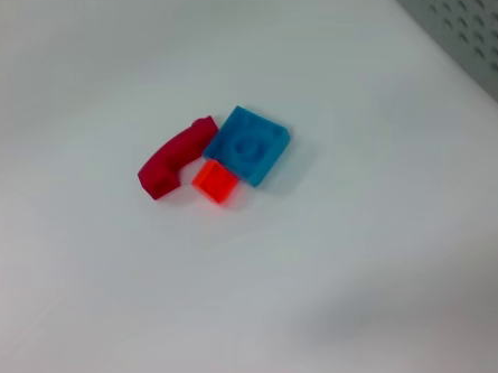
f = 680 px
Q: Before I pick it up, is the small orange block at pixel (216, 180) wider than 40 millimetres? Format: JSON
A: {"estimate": false}
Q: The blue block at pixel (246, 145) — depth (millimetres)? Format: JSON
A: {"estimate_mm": 336}
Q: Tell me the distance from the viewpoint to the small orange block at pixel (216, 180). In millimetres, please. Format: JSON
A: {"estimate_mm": 330}
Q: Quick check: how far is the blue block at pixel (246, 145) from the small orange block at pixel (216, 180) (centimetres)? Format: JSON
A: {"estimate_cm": 2.4}
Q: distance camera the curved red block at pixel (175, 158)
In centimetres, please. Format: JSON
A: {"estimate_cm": 34.5}
